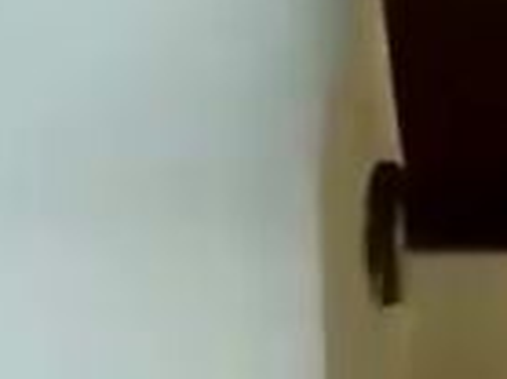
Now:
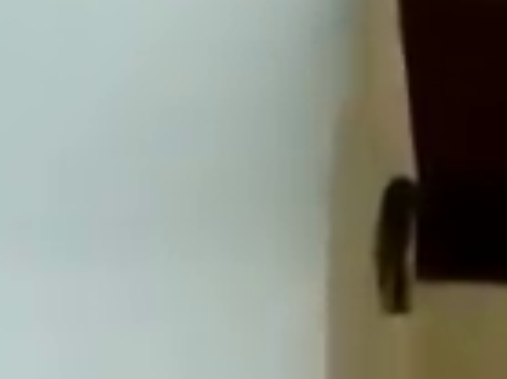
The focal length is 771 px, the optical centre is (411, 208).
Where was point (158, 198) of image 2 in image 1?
[137, 200]
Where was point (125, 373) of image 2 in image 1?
out of view
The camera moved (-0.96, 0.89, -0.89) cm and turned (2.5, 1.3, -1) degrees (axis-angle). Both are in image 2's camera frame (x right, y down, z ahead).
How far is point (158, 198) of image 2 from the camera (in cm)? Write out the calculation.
In image 1: (137, 200)
Lens distortion: too large to triangulate
Estimated depth ≈ 23.3 cm
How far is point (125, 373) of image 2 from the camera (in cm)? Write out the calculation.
In image 1: out of view, so can't triangulate
Estimated depth ≈ 19.8 cm
